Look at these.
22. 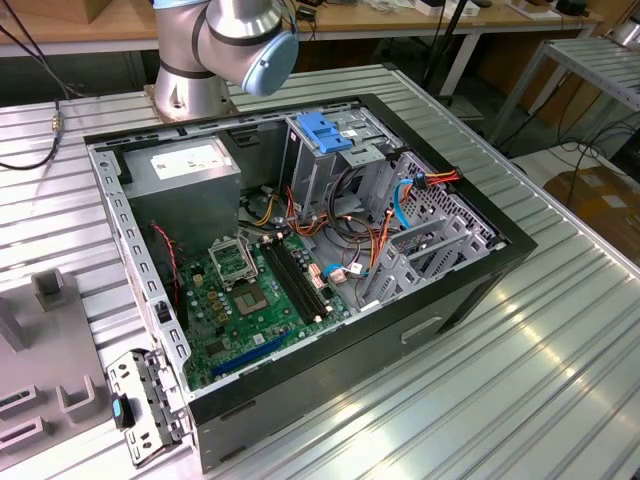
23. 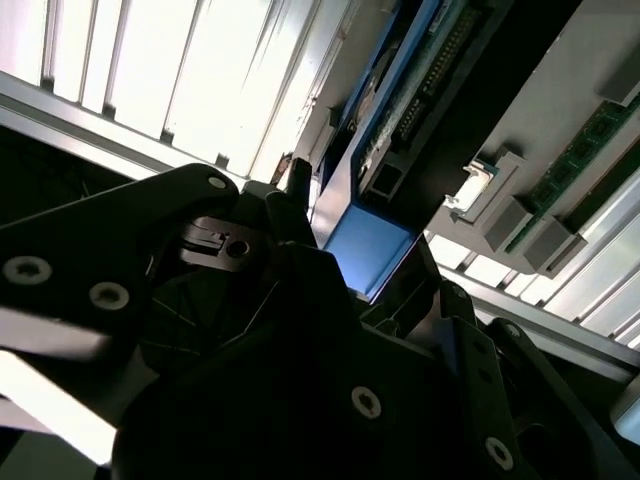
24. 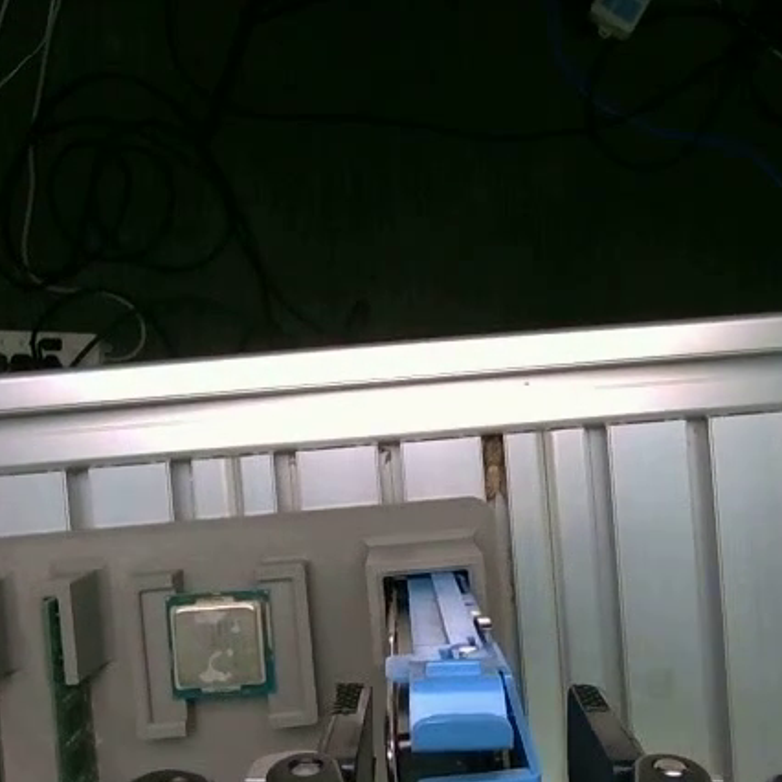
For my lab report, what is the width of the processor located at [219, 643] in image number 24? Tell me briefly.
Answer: The processor located at [219, 643] in image number 24 has a width of 1.4 inches.
